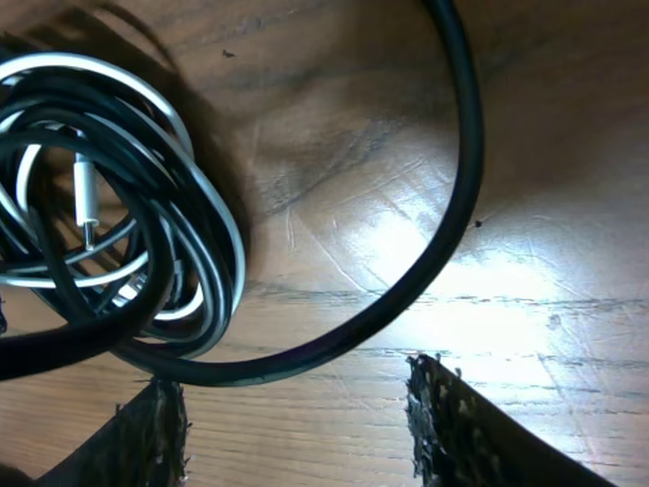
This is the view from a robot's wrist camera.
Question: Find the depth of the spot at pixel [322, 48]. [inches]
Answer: approximately 4.1 inches

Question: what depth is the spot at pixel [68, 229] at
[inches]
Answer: approximately 6.0 inches

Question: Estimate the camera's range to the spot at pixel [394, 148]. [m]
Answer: approximately 0.110 metres

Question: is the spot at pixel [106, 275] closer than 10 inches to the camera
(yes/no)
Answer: yes

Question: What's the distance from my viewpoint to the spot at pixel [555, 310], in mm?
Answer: approximately 118 millimetres

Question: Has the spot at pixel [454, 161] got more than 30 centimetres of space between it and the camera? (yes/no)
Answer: no

